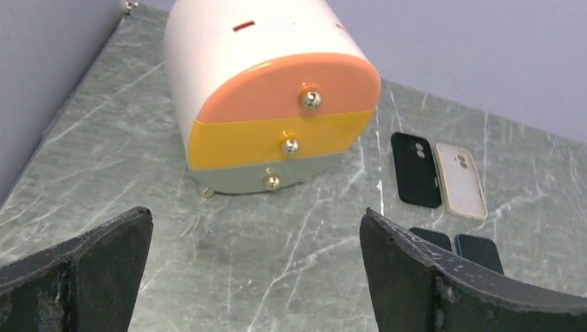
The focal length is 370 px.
depth of the spot at pixel <543, 69>: 0.766 m
sensor-to-spot at pixel <433, 89> distance: 0.825 m
far object the spot at pixel <412, 328> vs the spot at pixel <170, 49>: the spot at pixel <170, 49>
the spot at pixel <12, 322> distance from viewpoint: 0.065 m
the spot at pixel <170, 49> distance from the spot at pixel <12, 322>: 0.417 m
estimated depth of the spot at pixel <183, 215>: 0.488 m
